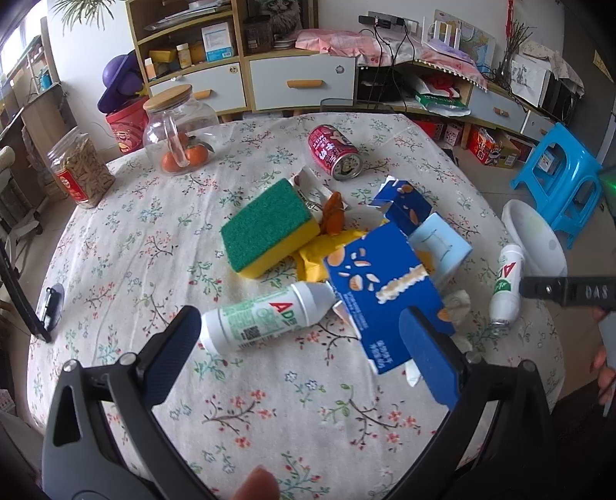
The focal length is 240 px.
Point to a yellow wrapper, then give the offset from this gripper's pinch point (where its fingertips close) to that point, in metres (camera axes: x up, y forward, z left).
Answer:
[314, 258], offset (0.020, 0.086, -0.014)

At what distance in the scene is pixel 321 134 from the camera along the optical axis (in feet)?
1.009

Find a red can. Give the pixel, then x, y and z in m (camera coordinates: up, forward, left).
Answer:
[335,150], at (0.115, 0.281, -0.046)

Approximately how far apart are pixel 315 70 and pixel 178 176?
2.051ft

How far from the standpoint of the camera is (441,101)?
72.5 cm

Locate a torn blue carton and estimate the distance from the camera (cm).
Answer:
[385, 292], 14.1 cm

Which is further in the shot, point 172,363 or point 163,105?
point 163,105

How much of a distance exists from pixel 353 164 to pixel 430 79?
3.067 feet

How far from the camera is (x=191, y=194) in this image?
30.4cm

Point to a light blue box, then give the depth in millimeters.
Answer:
(439, 246), 166 millimeters

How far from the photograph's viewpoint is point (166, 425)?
0.439 feet

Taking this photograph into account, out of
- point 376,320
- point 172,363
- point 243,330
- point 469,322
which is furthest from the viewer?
point 469,322

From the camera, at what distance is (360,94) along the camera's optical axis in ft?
2.435

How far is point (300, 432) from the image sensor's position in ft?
0.457

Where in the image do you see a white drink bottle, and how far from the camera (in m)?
[266,315], 0.166 m

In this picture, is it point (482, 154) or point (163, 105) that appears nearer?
point (163, 105)

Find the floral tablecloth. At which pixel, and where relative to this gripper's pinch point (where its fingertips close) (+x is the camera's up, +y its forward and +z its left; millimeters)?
(127, 246), offset (29, 124, 227)

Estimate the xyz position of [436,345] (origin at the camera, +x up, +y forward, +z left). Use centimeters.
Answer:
(-3.9, 7.2, -5.2)

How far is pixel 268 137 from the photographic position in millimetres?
388

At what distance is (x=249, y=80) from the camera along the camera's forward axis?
66.9 centimetres

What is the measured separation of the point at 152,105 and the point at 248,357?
1.147ft

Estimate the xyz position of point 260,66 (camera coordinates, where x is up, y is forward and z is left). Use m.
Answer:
(0.591, 0.629, 0.130)

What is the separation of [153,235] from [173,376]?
24.1 cm
